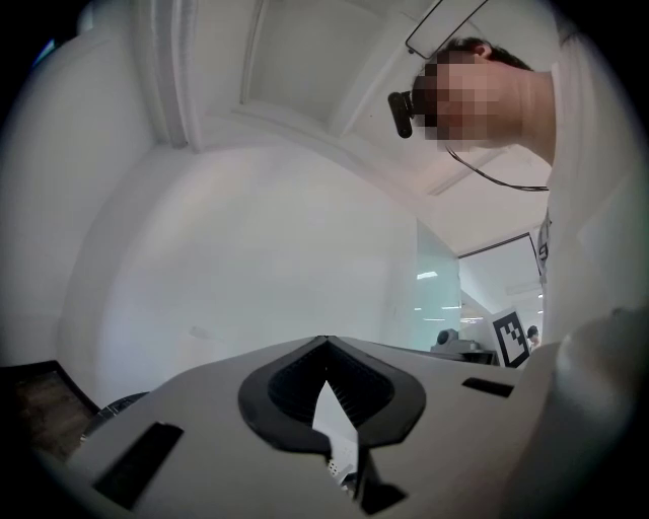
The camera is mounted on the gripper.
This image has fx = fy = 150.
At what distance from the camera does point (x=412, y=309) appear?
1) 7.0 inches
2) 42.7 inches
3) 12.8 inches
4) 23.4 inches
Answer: 2)
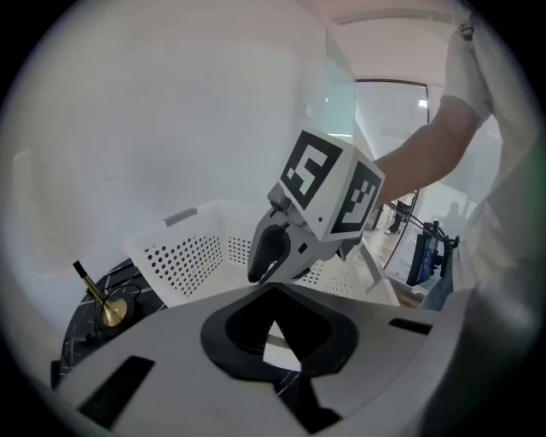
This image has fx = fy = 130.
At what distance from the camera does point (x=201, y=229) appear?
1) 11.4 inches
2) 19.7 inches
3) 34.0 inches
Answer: 1)
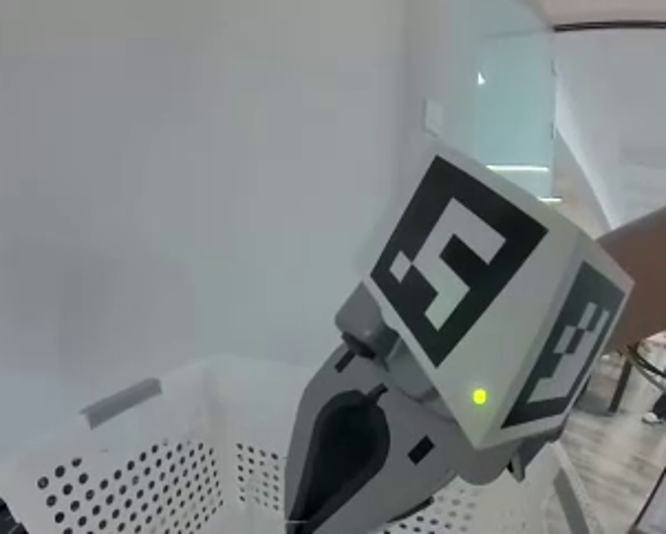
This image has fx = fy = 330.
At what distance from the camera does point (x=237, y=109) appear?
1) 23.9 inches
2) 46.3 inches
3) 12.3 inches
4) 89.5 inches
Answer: 1)
